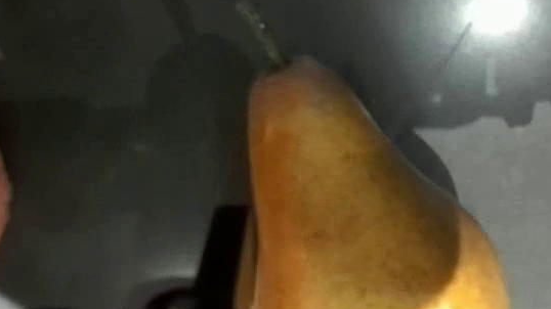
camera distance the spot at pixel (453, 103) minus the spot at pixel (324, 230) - 2.2 inches.
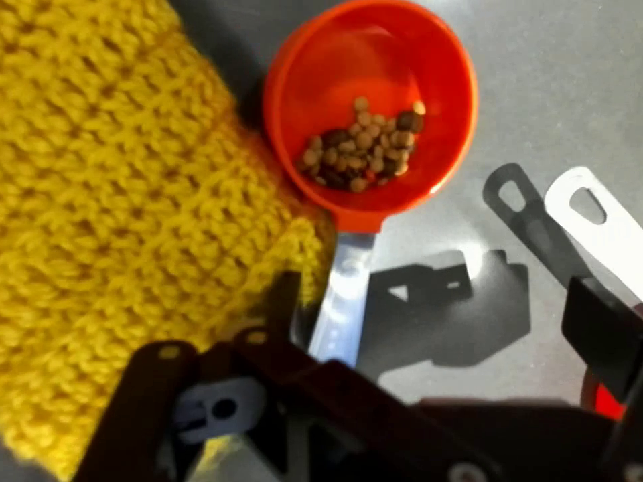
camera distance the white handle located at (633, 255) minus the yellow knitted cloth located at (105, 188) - 0.8 inches.
